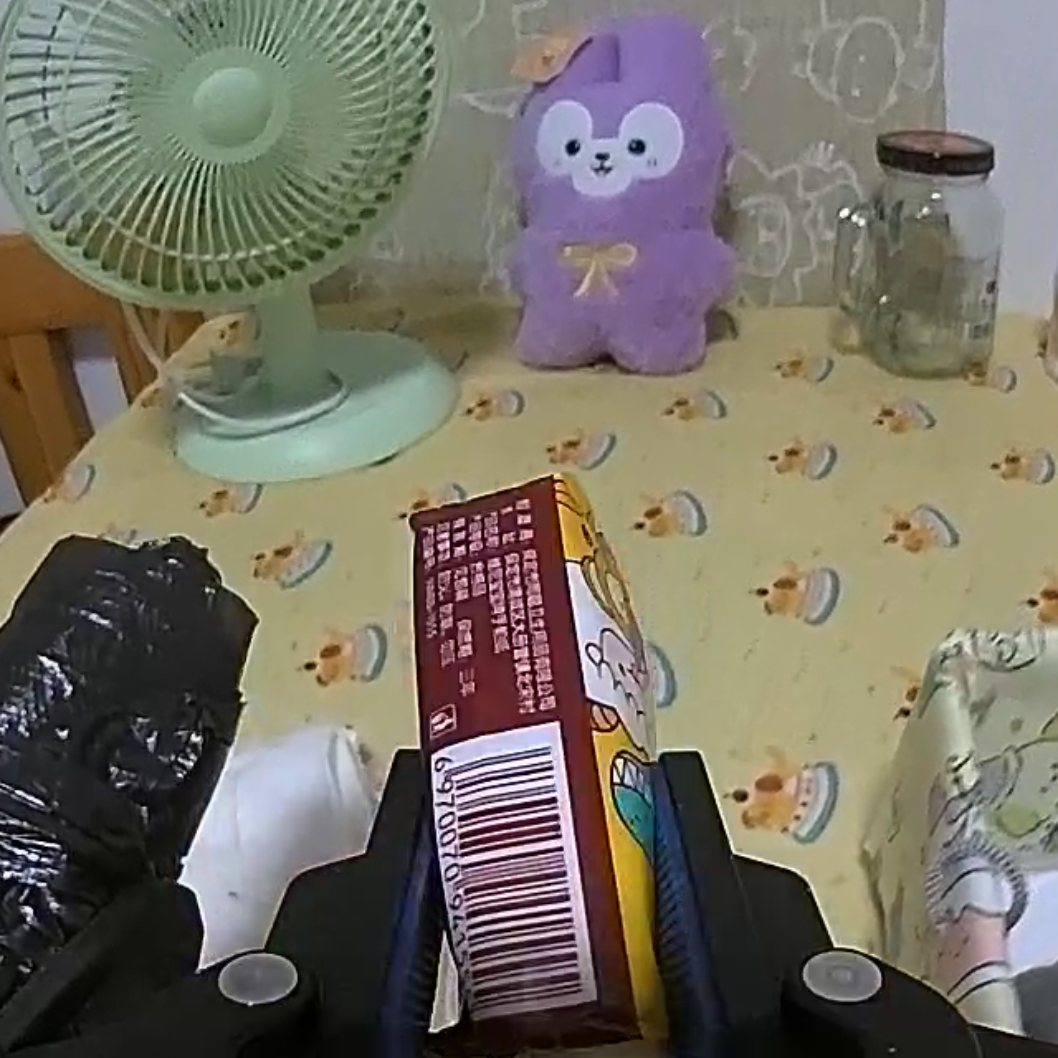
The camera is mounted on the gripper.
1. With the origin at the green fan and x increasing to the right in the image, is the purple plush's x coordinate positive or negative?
Positive
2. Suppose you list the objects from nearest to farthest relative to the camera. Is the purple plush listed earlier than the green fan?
No
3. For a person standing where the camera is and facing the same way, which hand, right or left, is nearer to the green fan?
Left
